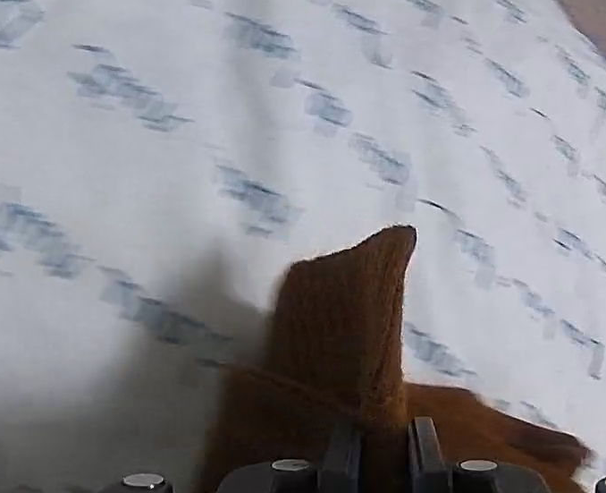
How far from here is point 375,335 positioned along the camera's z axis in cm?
15.3

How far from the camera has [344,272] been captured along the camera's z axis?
170 millimetres

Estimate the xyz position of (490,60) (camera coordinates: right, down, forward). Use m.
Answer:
(0.111, -0.114, 0.390)

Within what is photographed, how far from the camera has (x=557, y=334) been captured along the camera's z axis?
344 mm

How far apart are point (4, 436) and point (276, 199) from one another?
0.440 ft

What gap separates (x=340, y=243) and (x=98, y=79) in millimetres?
115

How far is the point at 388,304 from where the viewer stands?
0.157 m

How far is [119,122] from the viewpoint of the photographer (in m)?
0.225

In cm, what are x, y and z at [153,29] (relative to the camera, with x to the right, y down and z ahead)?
(-5.9, -8.3, 24.6)

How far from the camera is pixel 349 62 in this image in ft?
1.023

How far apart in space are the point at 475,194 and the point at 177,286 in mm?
181

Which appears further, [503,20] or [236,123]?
[503,20]

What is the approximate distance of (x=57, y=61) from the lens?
0.216 m

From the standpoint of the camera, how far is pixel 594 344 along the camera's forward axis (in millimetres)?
364

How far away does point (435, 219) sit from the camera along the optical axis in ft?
1.033

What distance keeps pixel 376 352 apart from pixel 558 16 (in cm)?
40.8

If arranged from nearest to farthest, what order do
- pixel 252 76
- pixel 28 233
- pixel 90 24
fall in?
pixel 28 233, pixel 90 24, pixel 252 76

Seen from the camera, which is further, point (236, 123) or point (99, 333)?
point (236, 123)

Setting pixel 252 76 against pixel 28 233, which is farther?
pixel 252 76

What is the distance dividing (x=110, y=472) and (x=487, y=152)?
0.262 meters

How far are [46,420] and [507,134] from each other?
298mm

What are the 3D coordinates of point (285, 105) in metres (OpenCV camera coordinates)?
(-0.008, -0.058, 0.276)

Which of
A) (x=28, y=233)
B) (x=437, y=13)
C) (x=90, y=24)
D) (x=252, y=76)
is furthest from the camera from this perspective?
(x=437, y=13)
